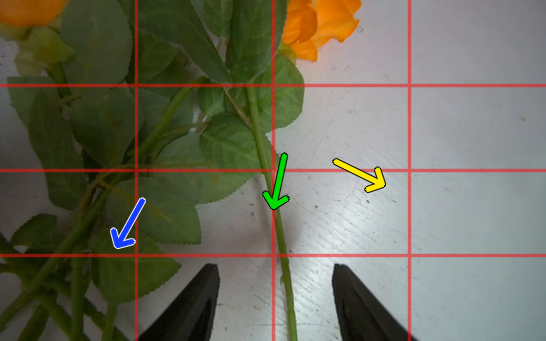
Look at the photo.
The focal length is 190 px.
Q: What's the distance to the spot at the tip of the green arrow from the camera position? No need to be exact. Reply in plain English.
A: Somewhere near 5 in.
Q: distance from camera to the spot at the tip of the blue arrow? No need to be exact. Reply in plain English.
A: Maybe 4 in.
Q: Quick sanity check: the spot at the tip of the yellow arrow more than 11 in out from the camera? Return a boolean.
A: False
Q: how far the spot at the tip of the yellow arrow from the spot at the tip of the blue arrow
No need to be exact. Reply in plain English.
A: Looks like 7 in.
